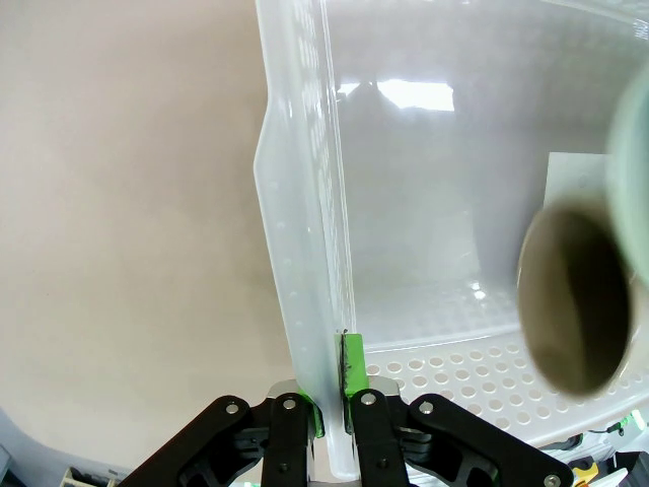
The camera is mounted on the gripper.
Prompt: Depth difference? point (176,332) vs. point (346,147).
A. 0.05 meters
B. 0.10 meters
Response: A

Prompt: I need to know: is point (247,58) nearer the camera than point (227,429) is?
A. No
B. Yes
Response: A

Prompt: From point (227,429), how far is point (550,125)?
A. 0.11 meters
B. 0.07 meters
C. 0.28 meters
D. 0.18 meters
Response: D

Prompt: How far is point (346,147) located from point (134,349)?
A. 0.99 meters
B. 0.56 meters
C. 0.18 meters
D. 0.32 meters
Response: C

Prompt: Point (157,160) from point (247,58), distance?
A. 0.04 meters
B. 0.09 meters
C. 0.06 meters
Response: C

